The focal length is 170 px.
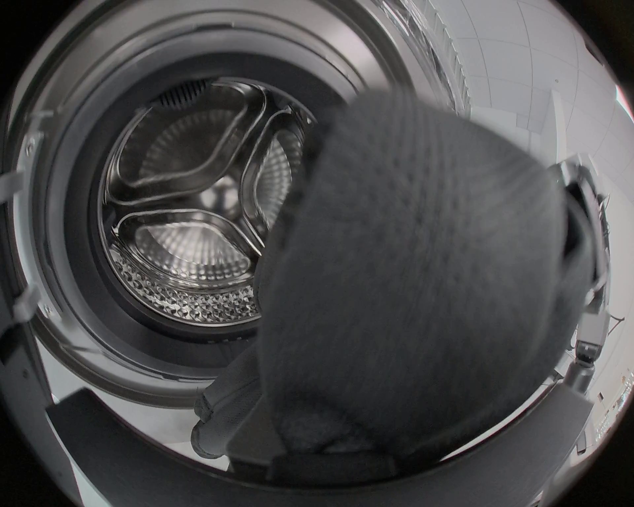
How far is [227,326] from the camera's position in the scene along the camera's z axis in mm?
225

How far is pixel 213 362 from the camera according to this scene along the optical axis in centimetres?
16.4

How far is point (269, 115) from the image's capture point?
0.318 metres

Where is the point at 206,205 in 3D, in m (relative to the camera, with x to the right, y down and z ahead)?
(-0.232, -0.100, 0.319)

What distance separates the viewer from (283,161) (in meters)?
0.405

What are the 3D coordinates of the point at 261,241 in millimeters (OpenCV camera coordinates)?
(-144, -31, 439)

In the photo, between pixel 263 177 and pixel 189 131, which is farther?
pixel 263 177

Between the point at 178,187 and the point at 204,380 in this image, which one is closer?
the point at 204,380

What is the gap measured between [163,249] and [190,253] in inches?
2.50

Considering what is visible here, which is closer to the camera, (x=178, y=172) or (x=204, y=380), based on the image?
(x=204, y=380)

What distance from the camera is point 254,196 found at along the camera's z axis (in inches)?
14.70

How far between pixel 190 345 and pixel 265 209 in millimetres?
333

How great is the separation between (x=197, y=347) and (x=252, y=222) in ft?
0.980

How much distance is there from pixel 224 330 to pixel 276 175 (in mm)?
362

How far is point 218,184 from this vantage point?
1.017 ft

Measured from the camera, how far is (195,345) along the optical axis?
17.3cm

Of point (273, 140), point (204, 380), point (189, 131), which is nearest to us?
point (204, 380)

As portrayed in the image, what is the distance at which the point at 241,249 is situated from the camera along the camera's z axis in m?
0.426

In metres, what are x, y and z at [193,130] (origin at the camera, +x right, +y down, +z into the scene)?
(-0.247, -0.247, 0.252)

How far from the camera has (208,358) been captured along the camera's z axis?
0.165 metres

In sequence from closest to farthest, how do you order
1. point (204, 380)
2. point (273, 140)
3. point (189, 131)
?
point (204, 380) < point (189, 131) < point (273, 140)

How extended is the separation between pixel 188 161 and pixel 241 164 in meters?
0.110

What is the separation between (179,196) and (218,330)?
26.9cm
